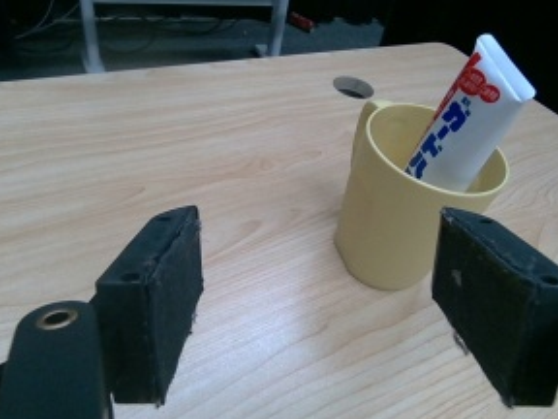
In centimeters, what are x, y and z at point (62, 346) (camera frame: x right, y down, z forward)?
(-3.1, 2.0, 5.9)

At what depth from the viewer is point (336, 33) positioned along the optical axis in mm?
2213

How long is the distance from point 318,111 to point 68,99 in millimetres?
239

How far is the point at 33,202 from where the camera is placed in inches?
11.41

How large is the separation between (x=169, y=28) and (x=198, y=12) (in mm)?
173

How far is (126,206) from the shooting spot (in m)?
0.303

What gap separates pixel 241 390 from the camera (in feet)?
0.743

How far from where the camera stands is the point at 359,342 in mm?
260

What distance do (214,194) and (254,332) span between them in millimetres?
119

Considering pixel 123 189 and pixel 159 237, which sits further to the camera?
pixel 123 189

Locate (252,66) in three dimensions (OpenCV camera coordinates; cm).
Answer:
(-3.0, -16.3, 48.2)

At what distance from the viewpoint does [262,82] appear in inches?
18.24

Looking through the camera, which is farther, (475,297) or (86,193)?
(86,193)

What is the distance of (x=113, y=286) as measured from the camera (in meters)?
0.069

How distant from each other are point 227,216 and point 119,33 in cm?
173.0

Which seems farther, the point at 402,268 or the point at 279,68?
the point at 279,68

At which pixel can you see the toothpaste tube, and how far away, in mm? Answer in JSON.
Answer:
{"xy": [471, 115], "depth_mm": 206}

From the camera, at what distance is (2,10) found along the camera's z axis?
1.198 m
